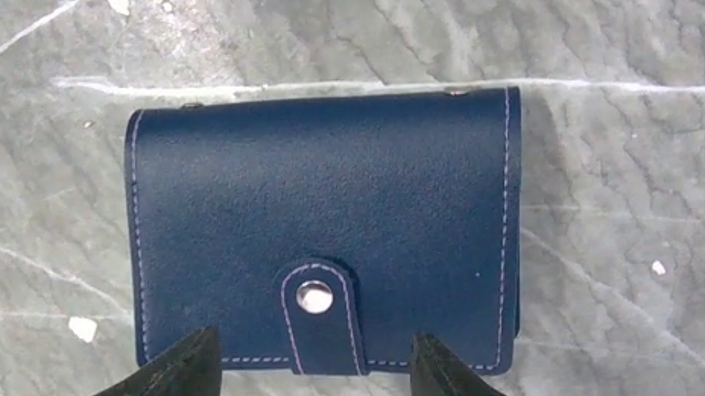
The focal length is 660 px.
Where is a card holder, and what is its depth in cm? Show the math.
Position in the image: (322, 208)
Endpoints: (129, 231), (517, 231)
Apparent size = 517 − 129 = 388 px
Real size ≈ 10.4 cm
Depth = focal length × real size / apparent size = 660 × 10.4 / 388 = 17.7 cm
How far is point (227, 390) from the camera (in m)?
0.221
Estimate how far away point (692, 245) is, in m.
0.181
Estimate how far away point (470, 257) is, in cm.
17.0
